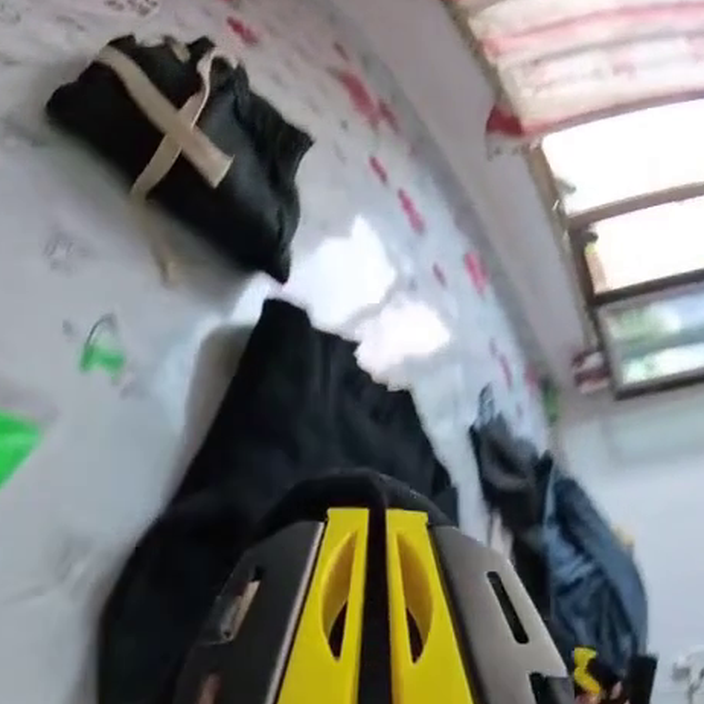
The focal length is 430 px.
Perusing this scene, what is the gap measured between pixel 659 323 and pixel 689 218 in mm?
592

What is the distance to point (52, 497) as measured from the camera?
0.662 feet

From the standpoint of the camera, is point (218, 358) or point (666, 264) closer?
point (218, 358)

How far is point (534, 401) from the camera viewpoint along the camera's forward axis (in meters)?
1.799

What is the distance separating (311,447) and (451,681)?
0.315 metres

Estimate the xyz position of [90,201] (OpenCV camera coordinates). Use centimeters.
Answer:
(-19.9, -13.1, 30.5)

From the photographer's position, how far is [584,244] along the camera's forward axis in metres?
1.863

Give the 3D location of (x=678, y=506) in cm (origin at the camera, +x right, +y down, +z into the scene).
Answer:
(157.4, 61.3, 158.0)

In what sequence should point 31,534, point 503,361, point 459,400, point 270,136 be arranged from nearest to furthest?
1. point 31,534
2. point 270,136
3. point 459,400
4. point 503,361

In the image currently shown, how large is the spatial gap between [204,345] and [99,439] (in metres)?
0.128

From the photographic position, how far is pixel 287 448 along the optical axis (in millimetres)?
335

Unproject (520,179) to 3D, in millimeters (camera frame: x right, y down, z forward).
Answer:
(587, -674, 1508)

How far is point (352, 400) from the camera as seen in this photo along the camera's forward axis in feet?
1.613

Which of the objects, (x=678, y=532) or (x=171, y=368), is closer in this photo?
(x=171, y=368)

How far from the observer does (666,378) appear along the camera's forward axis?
5.998 ft

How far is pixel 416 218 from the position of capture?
1071mm

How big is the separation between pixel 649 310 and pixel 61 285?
2511 mm

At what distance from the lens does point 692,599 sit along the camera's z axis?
1306 mm

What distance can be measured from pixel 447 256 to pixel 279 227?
2.863 ft

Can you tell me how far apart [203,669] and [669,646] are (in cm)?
221.4

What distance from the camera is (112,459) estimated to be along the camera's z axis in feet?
0.800

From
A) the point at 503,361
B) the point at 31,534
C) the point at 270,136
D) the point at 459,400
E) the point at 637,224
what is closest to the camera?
the point at 31,534

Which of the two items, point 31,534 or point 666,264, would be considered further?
point 666,264
